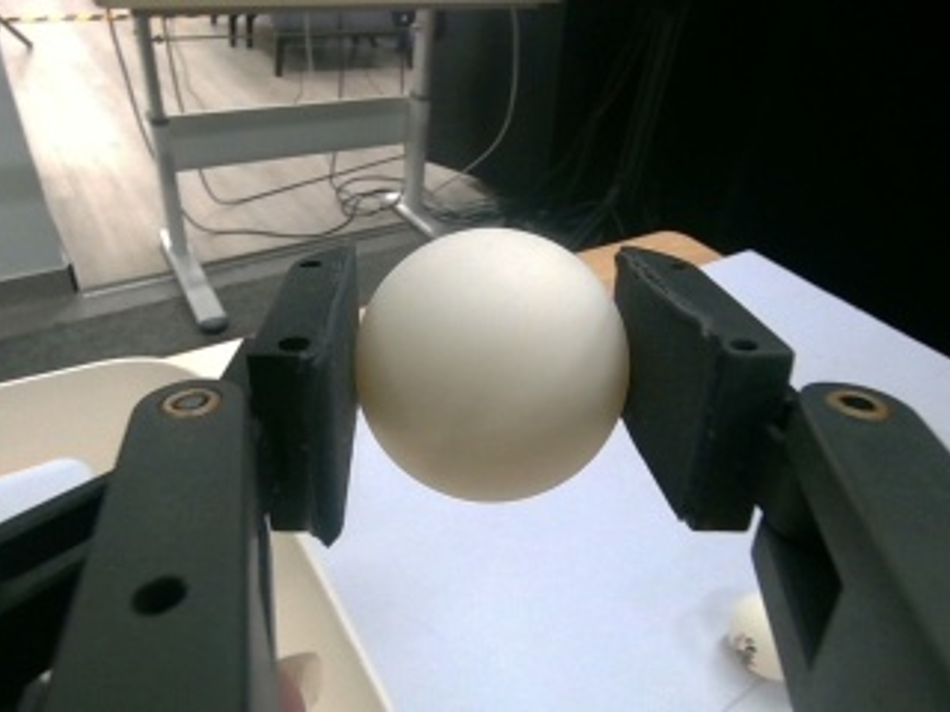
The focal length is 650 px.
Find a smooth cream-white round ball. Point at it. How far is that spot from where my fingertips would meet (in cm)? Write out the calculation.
Where the fingertips would meet: at (473, 328), depth ≈ 10.8 cm
Smooth cream-white round ball: at (491, 333), depth ≈ 9.8 cm
Forward = object depth - fingertip depth = 9.8 - 10.8 = -1.0 cm
Right of the fingertips ≈ 0.2 cm
Down from the fingertips ≈ 0.1 cm
Distance = √(forward² + right² + down²) = √((-1.0)² + 0.2² + 0.1²) = 1.0 cm
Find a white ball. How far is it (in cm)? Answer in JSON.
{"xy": [752, 645], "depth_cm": 29.7}
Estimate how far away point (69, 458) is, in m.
0.245
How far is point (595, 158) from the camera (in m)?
1.794
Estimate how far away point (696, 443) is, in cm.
8.6
